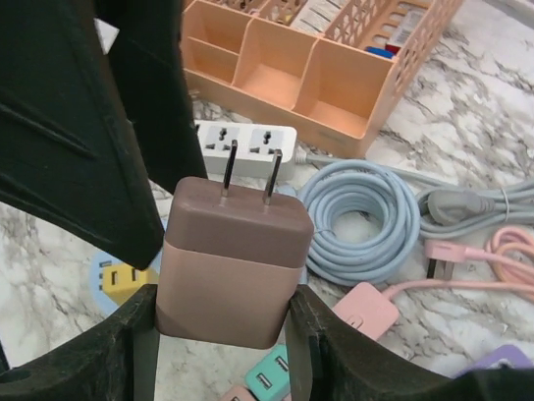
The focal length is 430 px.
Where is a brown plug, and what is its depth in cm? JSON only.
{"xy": [238, 236], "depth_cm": 11.6}
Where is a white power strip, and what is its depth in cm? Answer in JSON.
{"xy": [261, 138], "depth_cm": 45.6}
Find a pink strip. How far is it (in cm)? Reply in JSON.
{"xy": [365, 309], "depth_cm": 36.2}
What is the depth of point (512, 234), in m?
0.39
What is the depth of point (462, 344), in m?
0.36
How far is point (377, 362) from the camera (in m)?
0.08
